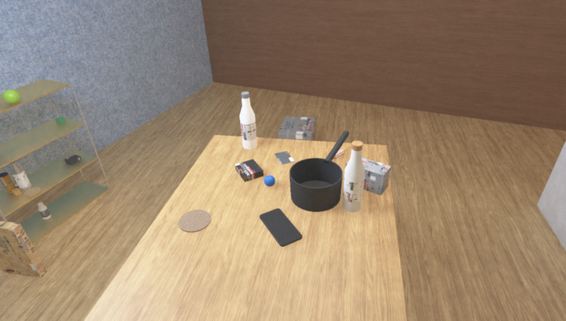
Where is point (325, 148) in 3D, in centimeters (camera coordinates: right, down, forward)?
(17.1, -4.7, 144.5)

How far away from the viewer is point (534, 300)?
181.9cm

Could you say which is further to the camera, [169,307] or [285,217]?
[285,217]

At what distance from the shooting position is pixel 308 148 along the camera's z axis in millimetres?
1454

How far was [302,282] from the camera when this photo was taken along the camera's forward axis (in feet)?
2.963

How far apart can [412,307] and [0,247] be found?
221.8 centimetres

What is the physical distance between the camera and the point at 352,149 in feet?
3.348

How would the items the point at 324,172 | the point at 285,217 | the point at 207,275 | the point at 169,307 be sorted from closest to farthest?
the point at 169,307, the point at 207,275, the point at 285,217, the point at 324,172

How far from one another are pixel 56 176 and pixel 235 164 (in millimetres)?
1738

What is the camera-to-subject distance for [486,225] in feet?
7.487

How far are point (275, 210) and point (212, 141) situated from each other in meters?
0.546

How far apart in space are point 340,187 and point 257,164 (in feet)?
1.104

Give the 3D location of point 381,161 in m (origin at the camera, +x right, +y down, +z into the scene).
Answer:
(0.372, 0.004, 1.352)

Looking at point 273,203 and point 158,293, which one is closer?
point 158,293

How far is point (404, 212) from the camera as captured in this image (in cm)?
241.0

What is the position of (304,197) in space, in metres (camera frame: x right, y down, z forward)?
(0.067, 0.114, 1.105)

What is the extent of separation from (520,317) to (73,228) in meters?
2.659

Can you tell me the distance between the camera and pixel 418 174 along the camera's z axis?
2771mm

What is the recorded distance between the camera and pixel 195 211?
3.743 ft

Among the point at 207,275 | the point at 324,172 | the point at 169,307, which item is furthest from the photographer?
the point at 324,172

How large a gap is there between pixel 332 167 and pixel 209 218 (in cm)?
43.0

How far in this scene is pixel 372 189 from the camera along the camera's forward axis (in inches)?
46.87
